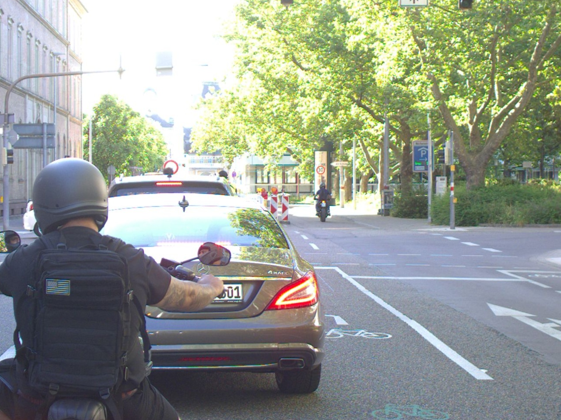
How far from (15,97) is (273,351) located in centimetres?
5444

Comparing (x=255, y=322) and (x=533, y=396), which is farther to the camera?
(x=533, y=396)

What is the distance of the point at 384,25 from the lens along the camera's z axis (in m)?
60.7

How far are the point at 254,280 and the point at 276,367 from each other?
22.7 inches

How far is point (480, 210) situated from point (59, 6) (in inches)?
1276

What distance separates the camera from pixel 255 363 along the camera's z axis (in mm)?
9671

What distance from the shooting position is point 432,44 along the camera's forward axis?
55300 millimetres

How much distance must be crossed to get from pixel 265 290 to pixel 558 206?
44956 millimetres

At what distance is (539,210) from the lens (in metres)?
53.4

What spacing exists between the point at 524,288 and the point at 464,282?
4.00 feet

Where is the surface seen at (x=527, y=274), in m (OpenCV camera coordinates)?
(4.31, 1.12, 26.41)

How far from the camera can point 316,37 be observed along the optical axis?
7086cm

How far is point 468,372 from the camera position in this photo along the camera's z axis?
485 inches

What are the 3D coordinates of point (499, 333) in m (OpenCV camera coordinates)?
(2.27, 1.28, 15.68)

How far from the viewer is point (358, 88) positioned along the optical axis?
73.8 m

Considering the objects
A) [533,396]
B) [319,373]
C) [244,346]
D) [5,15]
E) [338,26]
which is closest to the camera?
[244,346]

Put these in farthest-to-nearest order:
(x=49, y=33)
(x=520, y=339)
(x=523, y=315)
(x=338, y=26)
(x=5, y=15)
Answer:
(x=49, y=33) > (x=338, y=26) > (x=5, y=15) > (x=523, y=315) > (x=520, y=339)

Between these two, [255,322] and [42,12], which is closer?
[255,322]

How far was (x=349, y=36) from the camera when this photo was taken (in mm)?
69010

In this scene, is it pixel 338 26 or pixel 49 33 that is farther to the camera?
pixel 49 33

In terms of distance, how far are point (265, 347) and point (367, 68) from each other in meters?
60.8

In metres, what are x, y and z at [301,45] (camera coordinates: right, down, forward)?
(1.06, -8.15, 75.13)

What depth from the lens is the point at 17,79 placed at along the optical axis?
206 ft
